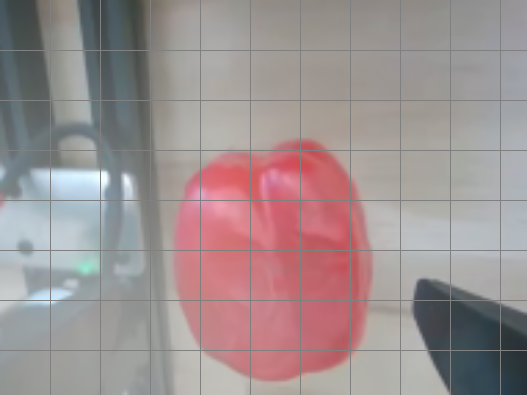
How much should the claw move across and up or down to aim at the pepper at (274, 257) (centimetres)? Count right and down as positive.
0.3, -0.1

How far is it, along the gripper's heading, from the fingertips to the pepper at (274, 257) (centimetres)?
2.3

